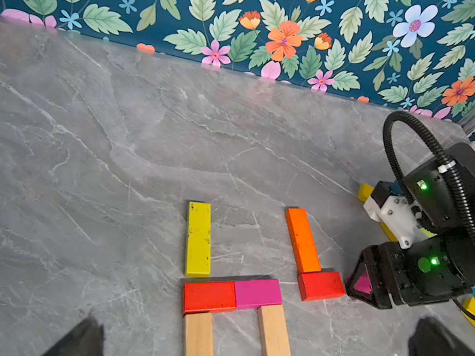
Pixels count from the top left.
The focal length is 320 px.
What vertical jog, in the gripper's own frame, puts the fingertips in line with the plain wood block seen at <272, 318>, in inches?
9.8 in down.
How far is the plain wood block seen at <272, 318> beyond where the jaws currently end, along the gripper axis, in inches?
Approximately 7.6 in.
